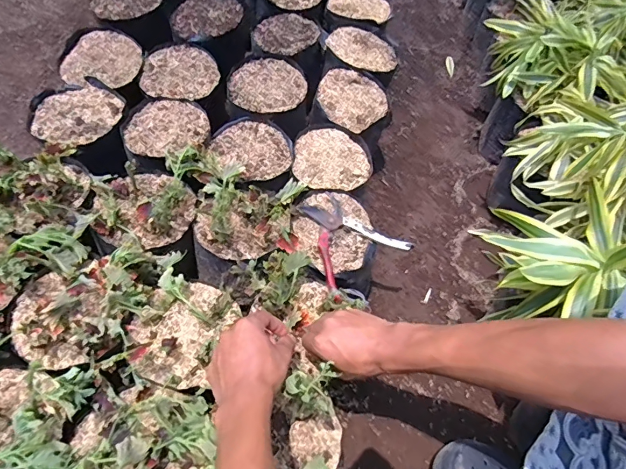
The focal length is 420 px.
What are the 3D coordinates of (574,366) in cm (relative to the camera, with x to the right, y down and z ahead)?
(19.3, 9.8, 30.7)

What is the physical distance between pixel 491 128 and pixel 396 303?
0.48m

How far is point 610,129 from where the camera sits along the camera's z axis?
1.921 feet

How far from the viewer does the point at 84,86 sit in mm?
791

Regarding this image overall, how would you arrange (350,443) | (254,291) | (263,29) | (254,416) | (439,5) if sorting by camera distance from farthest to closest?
(439,5) > (263,29) > (350,443) > (254,291) > (254,416)

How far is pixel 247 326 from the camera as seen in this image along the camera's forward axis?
0.43 metres

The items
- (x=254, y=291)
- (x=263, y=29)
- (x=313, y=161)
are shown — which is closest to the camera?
(x=254, y=291)

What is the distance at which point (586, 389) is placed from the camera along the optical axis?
305 millimetres

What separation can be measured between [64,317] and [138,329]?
95 millimetres

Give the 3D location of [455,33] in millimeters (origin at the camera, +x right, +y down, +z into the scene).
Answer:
(436, -616, 1269)

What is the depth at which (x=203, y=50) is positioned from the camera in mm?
883

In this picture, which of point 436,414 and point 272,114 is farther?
point 272,114

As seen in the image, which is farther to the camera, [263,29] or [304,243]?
[263,29]

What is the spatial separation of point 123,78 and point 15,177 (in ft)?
1.00

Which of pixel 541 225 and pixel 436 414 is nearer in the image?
pixel 541 225

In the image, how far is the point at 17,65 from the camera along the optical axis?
1.00 metres

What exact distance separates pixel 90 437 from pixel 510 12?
1.24m

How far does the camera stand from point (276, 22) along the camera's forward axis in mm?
945

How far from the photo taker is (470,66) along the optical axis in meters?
1.19

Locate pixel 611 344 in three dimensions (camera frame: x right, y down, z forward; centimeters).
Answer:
(21.1, 7.8, 29.4)

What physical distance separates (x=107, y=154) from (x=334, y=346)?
0.53 m

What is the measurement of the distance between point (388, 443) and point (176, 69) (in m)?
0.80

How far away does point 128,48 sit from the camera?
852mm
